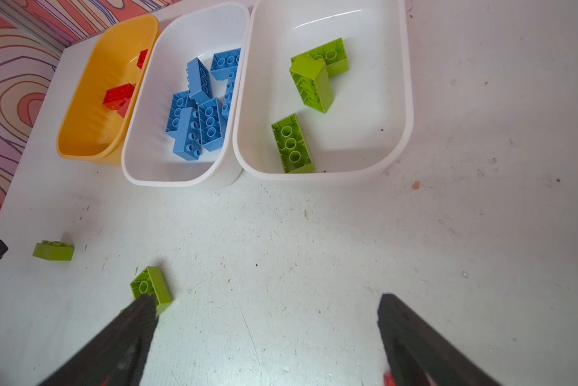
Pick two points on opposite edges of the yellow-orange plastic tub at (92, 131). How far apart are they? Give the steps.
Real size ~ 24.4 cm
Edge pixels: (85, 160), (127, 19)
Size in the image = sqrt((127 - 85)**2 + (160 - 19)**2) = 147 px
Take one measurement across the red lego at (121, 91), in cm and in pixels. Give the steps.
Real size ~ 6.3 cm
Edge pixels: (106, 106), (130, 83)
Size in the image = sqrt((130 - 106)**2 + (106 - 83)**2) = 33 px
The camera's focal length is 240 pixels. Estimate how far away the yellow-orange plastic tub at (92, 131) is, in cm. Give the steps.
Depth = focal length * real size / size in the image = 240 * 24.4 / 147 = 39.8 cm
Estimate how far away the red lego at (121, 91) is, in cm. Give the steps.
Depth = focal length * real size / size in the image = 240 * 6.3 / 33 = 45.8 cm
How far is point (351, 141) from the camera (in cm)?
26.7
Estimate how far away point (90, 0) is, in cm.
56.8
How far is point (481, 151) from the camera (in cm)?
21.9
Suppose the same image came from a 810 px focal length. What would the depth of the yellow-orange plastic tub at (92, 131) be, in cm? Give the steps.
Depth = focal length * real size / size in the image = 810 * 24.4 / 147 = 134.4 cm
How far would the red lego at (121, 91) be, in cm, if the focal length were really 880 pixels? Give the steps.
Depth = focal length * real size / size in the image = 880 * 6.3 / 33 = 168.0 cm
